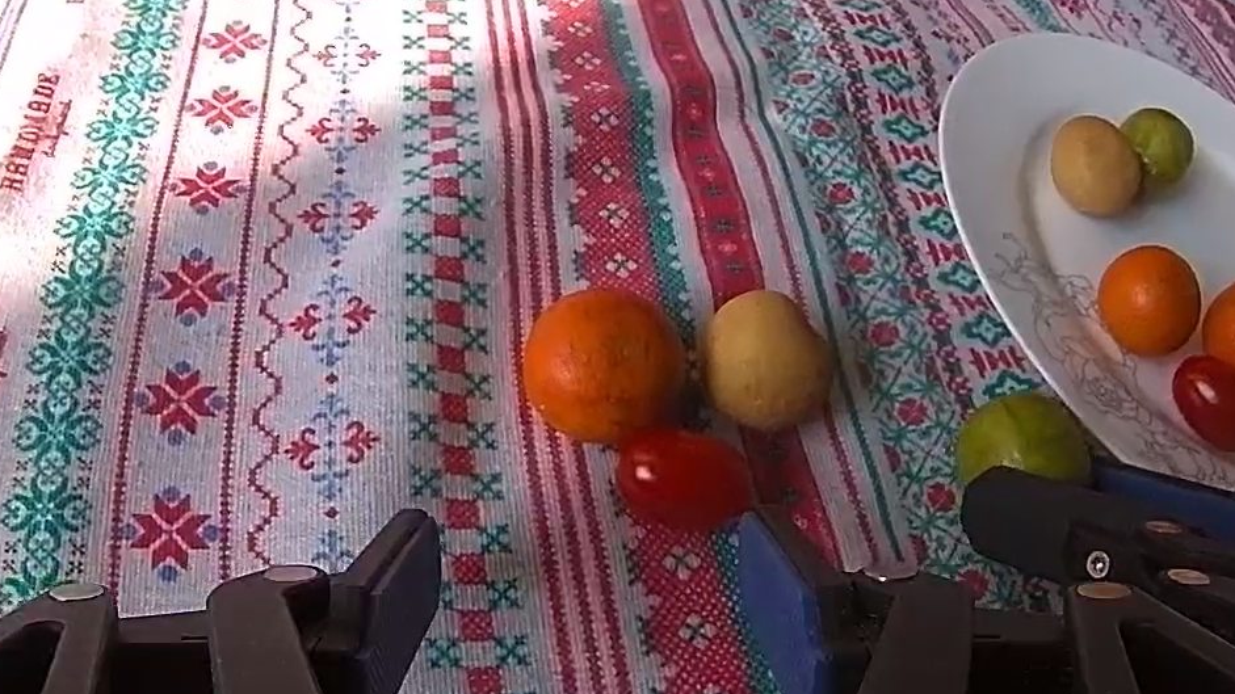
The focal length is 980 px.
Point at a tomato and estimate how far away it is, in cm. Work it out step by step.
Location: (683, 478)
Edge pixels: (617, 480), (751, 480)
Apparent size = 751 - 617 = 134 px
Physical size ≈ 2.7 cm
Distance = focal length · physical size / apparent size = 980 · 2.7 / 134 = 19.7 cm
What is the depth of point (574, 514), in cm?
18.9
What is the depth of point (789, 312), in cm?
20.1
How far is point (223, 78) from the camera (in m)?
0.242
